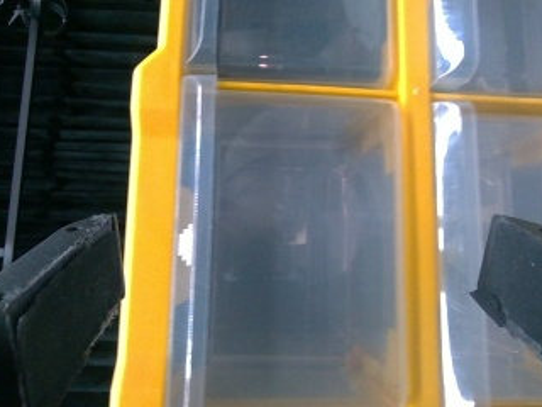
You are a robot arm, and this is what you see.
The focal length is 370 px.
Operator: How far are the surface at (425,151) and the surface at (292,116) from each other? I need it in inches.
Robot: I get 2.1 inches.
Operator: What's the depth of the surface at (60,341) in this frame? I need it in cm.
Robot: Depth: 6.5 centimeters.
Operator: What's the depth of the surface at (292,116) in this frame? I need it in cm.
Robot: I'd say 14.2 centimeters.
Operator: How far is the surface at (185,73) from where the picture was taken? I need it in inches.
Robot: That's 5.2 inches.
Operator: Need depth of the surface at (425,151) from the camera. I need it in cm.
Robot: I'd say 14.1 centimeters.
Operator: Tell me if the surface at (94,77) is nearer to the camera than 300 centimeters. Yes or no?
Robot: yes
